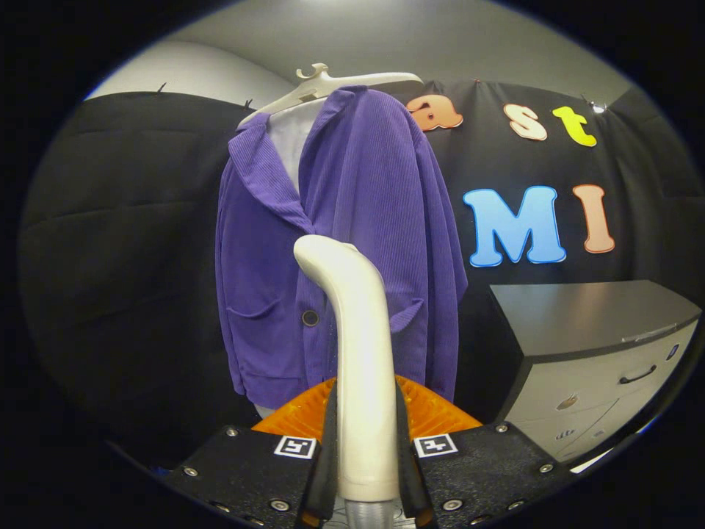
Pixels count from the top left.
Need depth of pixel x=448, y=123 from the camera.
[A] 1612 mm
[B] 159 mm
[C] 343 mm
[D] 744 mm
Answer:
[D] 744 mm
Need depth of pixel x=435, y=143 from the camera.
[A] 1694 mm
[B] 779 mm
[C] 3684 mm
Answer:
[B] 779 mm
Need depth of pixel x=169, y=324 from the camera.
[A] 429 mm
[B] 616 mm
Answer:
[B] 616 mm
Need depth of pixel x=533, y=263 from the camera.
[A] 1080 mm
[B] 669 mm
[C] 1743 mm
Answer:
[B] 669 mm
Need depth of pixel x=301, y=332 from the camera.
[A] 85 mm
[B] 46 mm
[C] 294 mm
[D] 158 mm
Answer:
[C] 294 mm
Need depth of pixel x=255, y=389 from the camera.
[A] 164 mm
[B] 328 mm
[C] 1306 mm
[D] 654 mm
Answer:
[B] 328 mm
